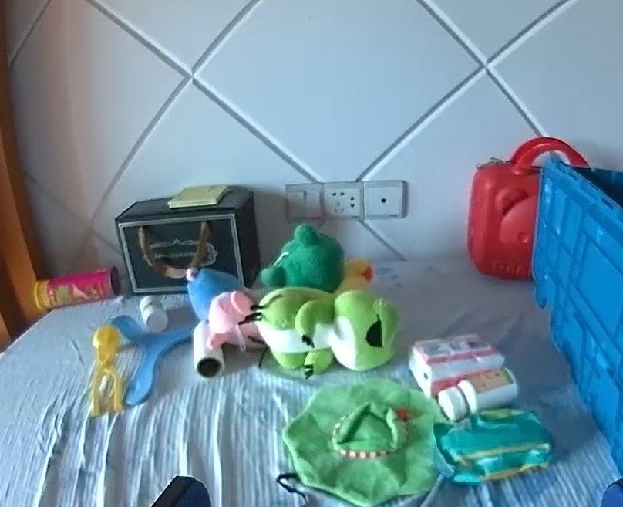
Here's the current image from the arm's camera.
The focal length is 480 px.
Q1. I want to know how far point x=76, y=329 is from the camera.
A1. About 90.8 cm.

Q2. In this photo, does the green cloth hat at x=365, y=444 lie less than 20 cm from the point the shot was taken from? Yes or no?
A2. No.

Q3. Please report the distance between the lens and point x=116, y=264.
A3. About 110.5 cm.

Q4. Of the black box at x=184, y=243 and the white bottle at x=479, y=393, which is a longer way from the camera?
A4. The black box.

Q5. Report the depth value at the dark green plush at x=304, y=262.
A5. About 79.0 cm.

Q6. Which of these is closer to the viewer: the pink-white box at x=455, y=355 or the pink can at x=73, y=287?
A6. The pink-white box.

